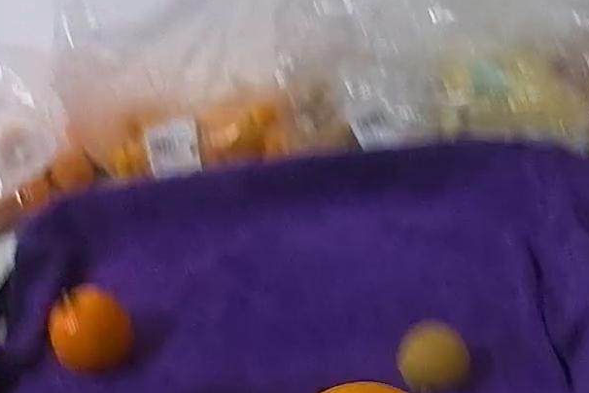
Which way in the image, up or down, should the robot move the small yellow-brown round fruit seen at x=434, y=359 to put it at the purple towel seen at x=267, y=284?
up

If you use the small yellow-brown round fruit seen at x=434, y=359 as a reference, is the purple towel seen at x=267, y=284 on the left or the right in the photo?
left

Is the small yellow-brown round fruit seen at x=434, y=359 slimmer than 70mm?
yes

